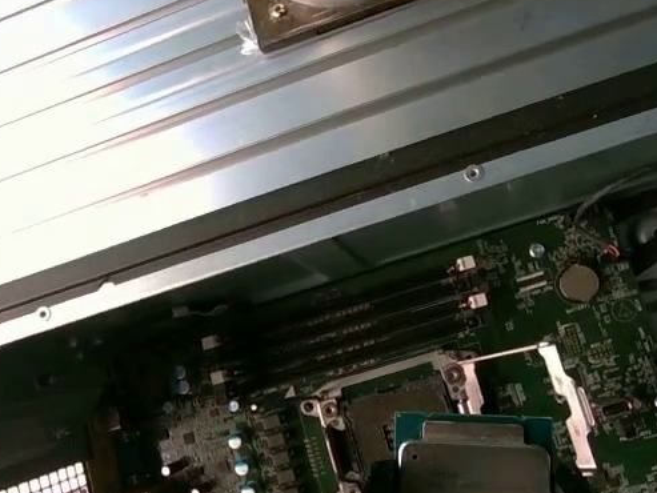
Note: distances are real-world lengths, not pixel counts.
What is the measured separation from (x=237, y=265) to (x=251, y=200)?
20 millimetres

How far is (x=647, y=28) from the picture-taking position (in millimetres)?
297

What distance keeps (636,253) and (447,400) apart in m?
0.132

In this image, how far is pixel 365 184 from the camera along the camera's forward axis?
0.495ft

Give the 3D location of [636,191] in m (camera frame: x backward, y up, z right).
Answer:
(-0.276, 0.030, 0.166)

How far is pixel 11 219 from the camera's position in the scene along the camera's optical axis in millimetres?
376

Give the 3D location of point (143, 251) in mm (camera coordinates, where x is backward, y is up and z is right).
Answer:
(-164, -2, -56)

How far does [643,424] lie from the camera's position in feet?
0.840

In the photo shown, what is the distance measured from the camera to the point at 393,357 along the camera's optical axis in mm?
287

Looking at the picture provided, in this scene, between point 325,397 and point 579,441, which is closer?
point 579,441

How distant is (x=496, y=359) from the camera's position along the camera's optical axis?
277 millimetres

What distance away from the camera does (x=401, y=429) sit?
0.151 meters

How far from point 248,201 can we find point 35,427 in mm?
159

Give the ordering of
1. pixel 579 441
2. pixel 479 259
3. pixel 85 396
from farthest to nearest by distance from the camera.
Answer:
pixel 479 259, pixel 85 396, pixel 579 441

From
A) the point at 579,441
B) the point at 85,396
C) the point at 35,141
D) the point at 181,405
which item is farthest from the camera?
the point at 35,141

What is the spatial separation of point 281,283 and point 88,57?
22.3 centimetres

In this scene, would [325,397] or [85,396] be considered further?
[325,397]

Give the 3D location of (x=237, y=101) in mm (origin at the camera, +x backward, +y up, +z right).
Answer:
(-349, 93, -58)

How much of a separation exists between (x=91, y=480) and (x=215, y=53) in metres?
0.267

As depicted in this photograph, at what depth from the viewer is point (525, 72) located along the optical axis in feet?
1.018

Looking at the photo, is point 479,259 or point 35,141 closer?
point 479,259

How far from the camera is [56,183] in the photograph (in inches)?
14.63

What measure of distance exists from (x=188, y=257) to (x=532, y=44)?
25.3cm
